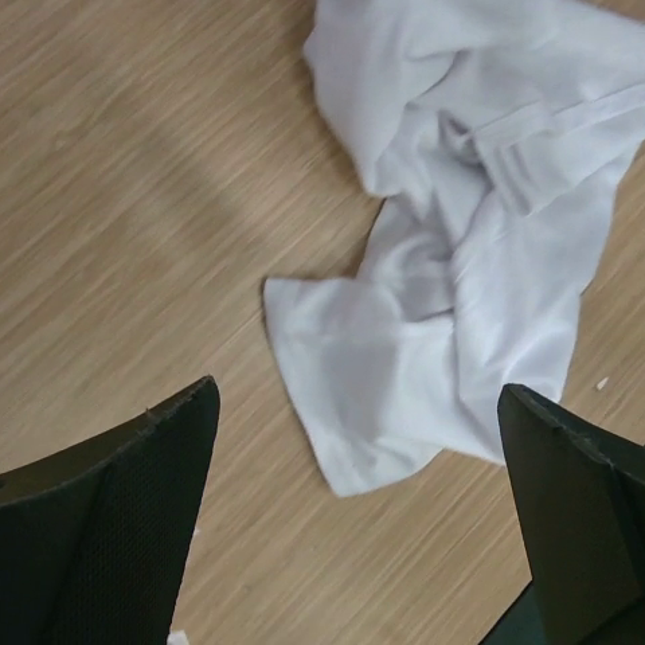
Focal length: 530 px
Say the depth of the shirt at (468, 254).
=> 268 mm
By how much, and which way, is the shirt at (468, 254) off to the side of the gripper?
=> right 52 mm
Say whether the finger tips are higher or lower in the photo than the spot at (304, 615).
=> higher
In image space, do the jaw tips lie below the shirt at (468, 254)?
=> yes
